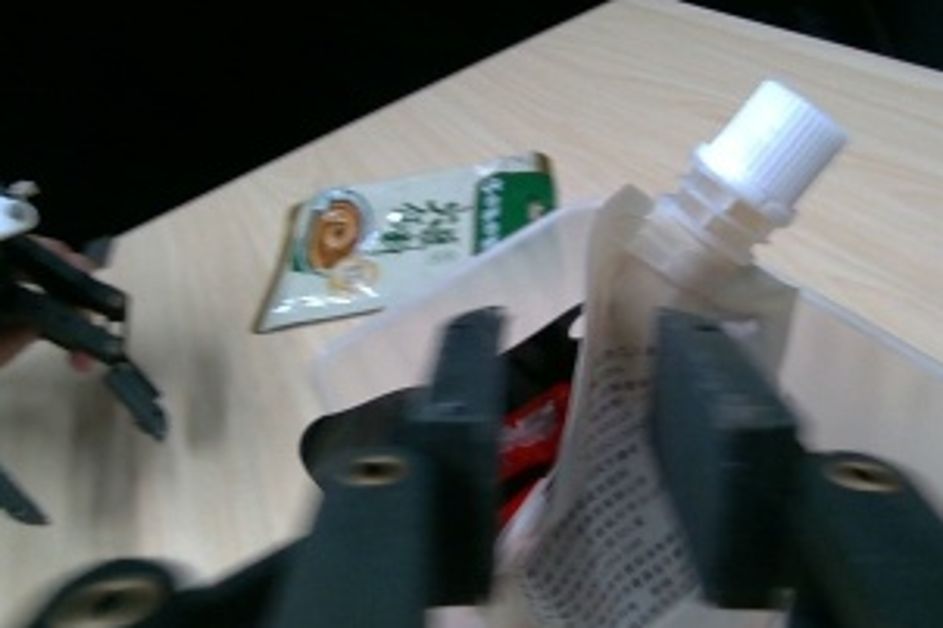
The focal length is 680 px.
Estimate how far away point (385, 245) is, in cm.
40.6
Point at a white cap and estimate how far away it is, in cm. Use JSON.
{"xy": [772, 139], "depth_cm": 9.4}
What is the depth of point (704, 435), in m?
0.077
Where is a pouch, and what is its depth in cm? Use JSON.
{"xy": [632, 438], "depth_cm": 11.6}
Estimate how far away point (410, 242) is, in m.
0.405
